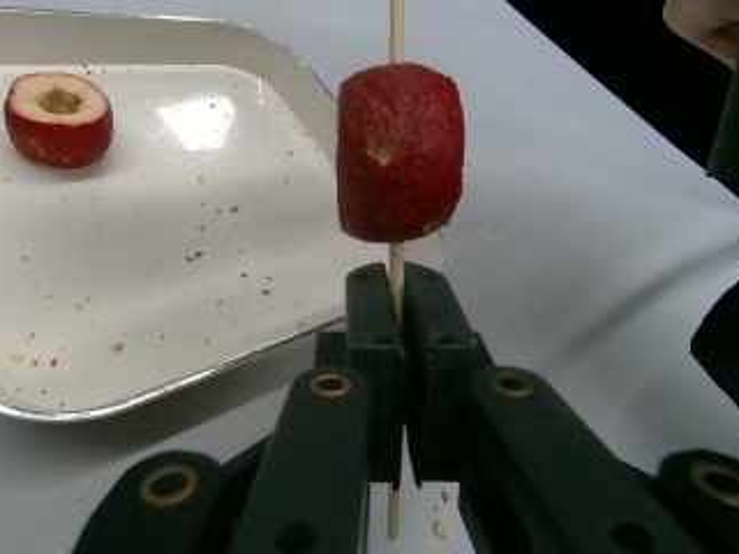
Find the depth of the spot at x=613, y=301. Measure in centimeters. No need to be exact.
24 centimeters
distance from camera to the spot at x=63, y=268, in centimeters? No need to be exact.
13 centimeters
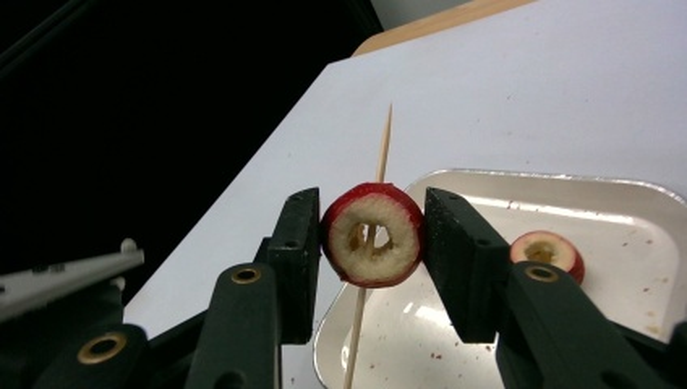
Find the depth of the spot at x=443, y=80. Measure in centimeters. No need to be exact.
34 centimeters
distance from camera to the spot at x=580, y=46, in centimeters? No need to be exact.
26 centimeters
